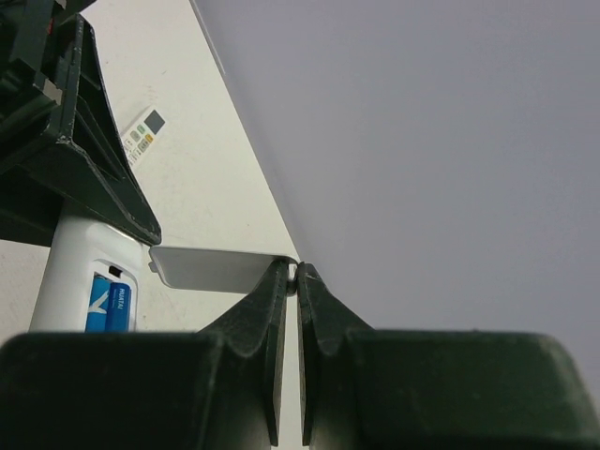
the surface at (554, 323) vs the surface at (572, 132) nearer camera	surface at (572, 132)
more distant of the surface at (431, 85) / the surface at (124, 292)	surface at (431, 85)
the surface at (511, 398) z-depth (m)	0.030
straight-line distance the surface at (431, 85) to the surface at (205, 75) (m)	0.410
